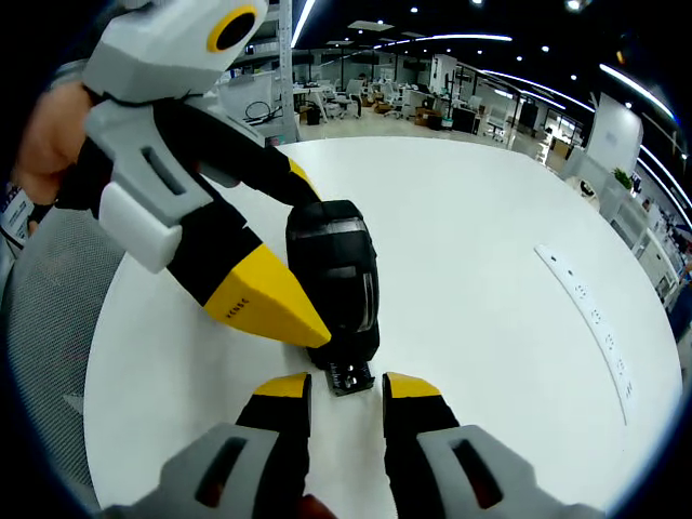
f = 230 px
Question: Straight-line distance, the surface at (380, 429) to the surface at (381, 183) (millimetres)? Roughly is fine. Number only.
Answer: 303

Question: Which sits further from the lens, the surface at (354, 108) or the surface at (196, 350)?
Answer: surface at (354, 108)

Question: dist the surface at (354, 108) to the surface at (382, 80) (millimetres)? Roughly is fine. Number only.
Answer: 1328

